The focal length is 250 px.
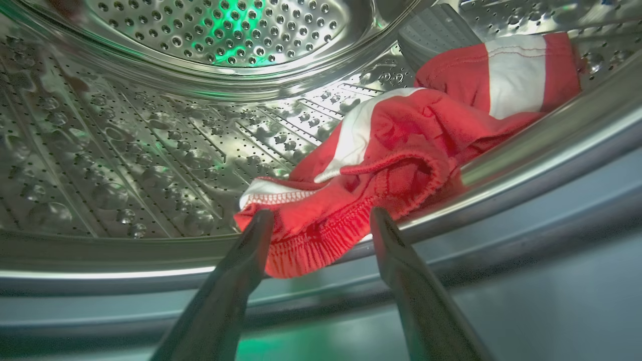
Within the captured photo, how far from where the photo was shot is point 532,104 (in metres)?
0.16

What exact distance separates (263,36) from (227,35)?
4.3 centimetres

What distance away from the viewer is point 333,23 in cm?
28.4

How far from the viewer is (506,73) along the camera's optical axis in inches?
6.45

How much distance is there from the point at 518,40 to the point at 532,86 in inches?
1.46

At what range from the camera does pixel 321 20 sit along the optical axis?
281mm

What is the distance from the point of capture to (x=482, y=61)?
0.17 metres

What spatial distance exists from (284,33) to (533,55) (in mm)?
249

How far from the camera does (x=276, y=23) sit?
28.3 centimetres

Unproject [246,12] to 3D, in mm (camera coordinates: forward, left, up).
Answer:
(272, 87, 204)

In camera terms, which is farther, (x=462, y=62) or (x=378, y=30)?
(x=378, y=30)

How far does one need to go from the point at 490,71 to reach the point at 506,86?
0.02m

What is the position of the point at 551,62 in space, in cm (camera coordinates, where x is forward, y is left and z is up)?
(15.7, -15.6, 8.7)

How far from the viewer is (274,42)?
0.968 ft

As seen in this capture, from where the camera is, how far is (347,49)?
0.29 metres
